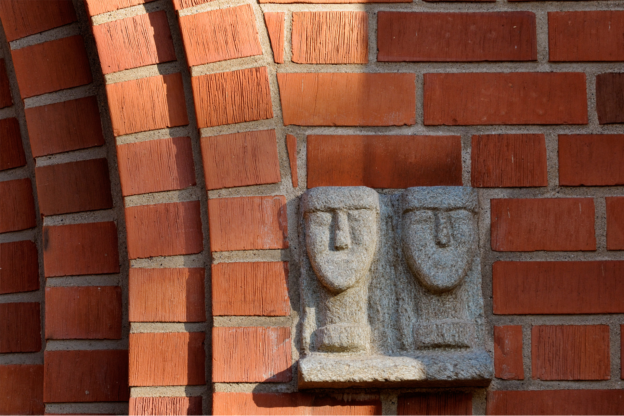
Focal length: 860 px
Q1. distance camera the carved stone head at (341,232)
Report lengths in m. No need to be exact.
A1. Estimated at 1.3 m.

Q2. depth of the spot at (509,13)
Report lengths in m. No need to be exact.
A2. Roughly 1.4 m.

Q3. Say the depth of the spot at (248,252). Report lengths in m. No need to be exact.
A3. It's 1.4 m away.

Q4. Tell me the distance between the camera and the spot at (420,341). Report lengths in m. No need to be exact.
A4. 1.3 m from the camera.

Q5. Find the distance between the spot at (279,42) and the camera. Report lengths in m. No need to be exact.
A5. That's 1.4 m.

